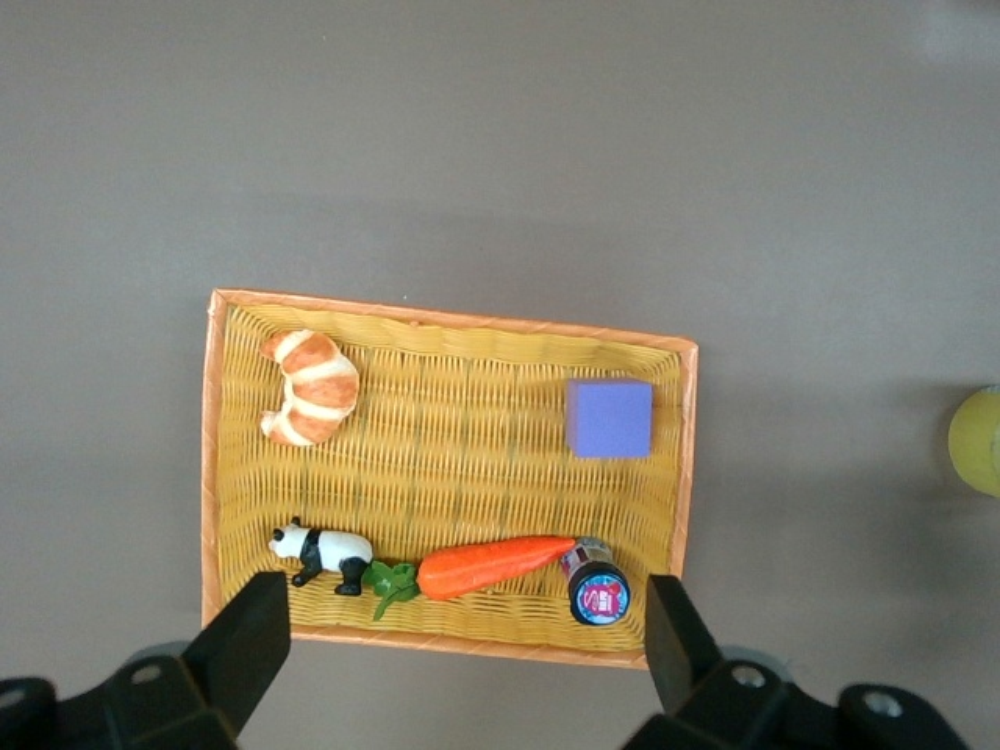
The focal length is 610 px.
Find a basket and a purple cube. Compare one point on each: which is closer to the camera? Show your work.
Basket: pixel (449, 453), depth: about 54.8 cm
Purple cube: pixel (610, 410), depth: about 48.7 cm
Depths: 48.7 < 54.8
Closer: purple cube
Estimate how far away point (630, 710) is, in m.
0.584
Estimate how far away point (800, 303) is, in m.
0.557
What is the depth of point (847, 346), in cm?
56.2
